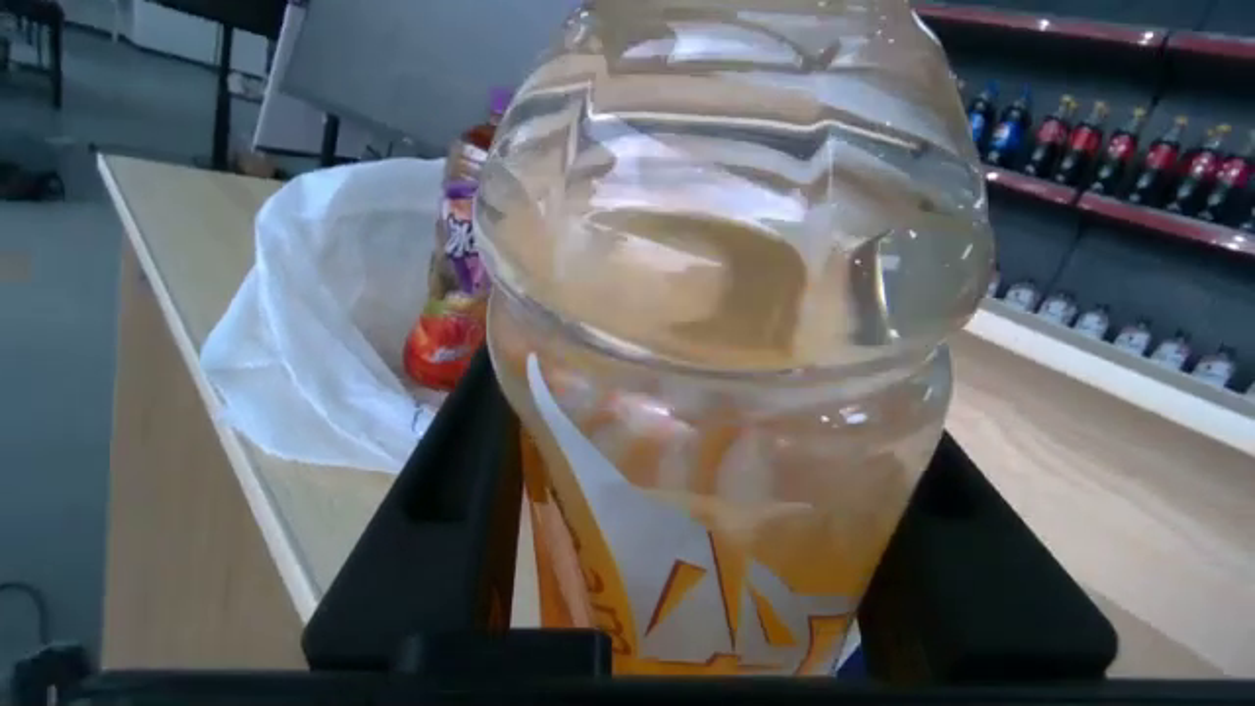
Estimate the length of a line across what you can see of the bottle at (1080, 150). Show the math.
Physical size ≈ 21.6 cm
Opposite edges: (1063, 184), (1103, 105)
Size in the image = √((1103 − 1063)² + (184 − 105)²) = 89 px
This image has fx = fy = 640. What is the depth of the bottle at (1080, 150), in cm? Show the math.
Depth = focal length × physical size ÷ size in the image = 640 × 21.6 ÷ 89 = 155.3 cm
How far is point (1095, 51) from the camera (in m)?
1.511
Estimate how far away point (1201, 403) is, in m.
0.374
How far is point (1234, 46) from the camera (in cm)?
129.1
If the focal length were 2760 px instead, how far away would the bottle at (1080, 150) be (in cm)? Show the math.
Depth = focal length × physical size ÷ size in the image = 2760 × 21.6 ÷ 89 = 669.8 cm
